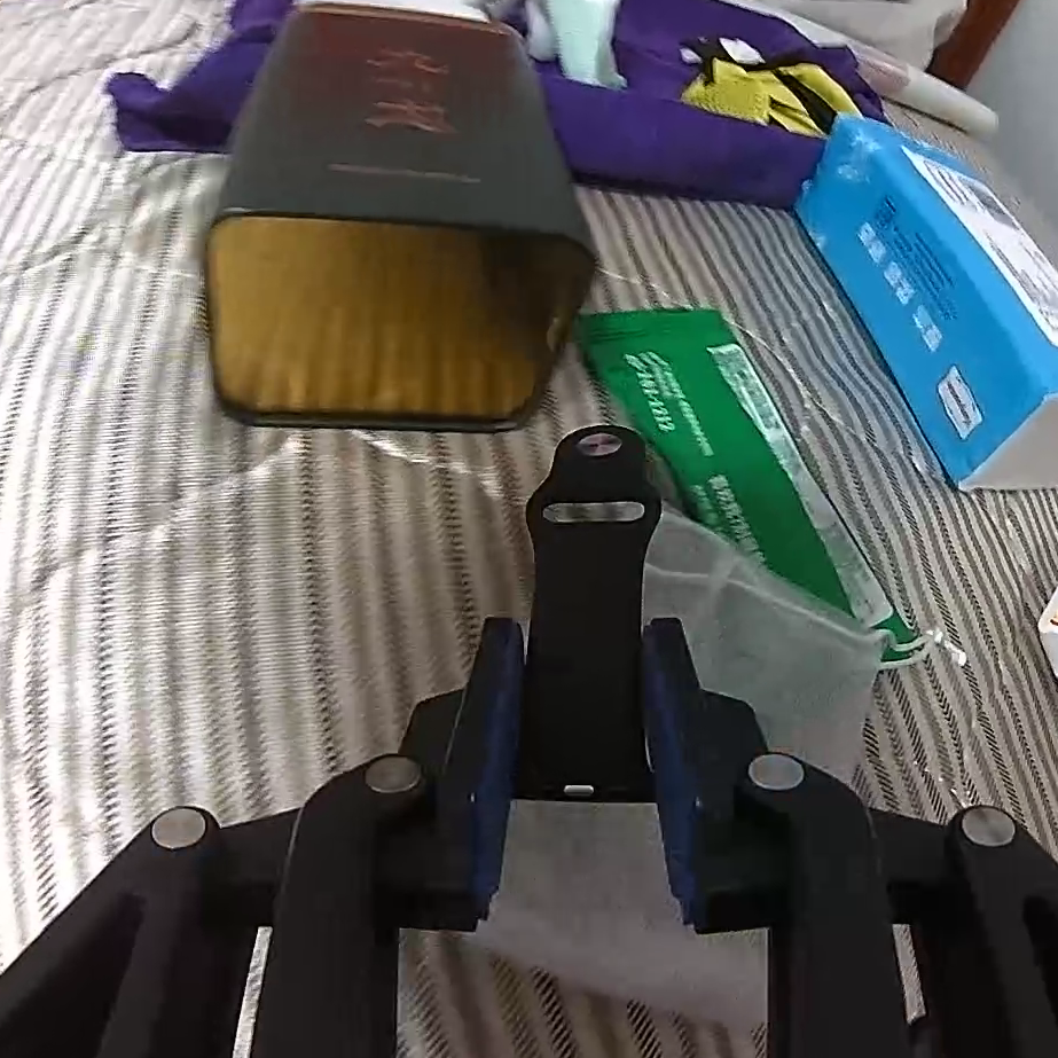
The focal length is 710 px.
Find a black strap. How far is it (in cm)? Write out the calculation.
Location: (593, 582)
Edges: (531, 610), (642, 614)
Size in the image = √((642 − 531)² + (614 − 610)²) = 111 px
Actual size ≈ 1.9 cm
Distance = focal length × actual size / size in the image = 710 × 1.9 / 111 = 12.2 cm
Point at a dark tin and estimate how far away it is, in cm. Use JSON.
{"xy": [396, 217], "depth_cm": 12.0}
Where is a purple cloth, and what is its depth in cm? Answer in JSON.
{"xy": [657, 42], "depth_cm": 37.6}
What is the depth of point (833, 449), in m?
0.22
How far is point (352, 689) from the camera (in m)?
0.13
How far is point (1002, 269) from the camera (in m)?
0.21
